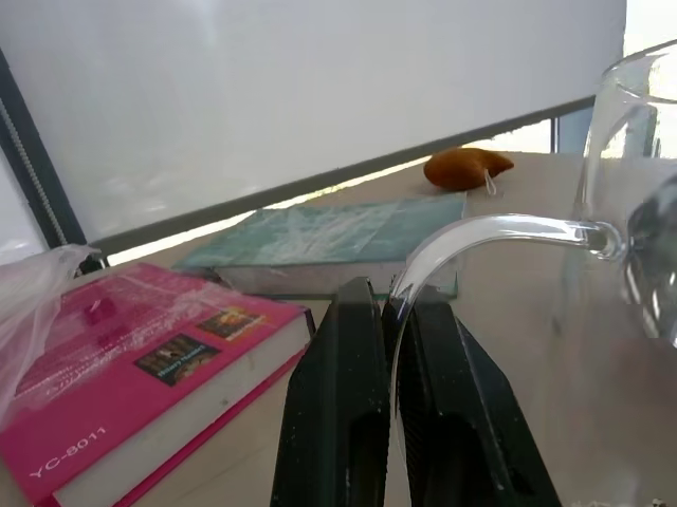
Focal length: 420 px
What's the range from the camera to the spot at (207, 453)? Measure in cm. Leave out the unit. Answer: 20.8
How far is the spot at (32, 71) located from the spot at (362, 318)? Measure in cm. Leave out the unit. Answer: 70.1
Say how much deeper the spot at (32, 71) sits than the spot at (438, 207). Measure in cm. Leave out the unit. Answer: 15.5
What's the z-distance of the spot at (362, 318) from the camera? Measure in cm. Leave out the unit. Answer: 7.4
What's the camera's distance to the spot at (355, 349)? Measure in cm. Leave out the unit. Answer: 6.7
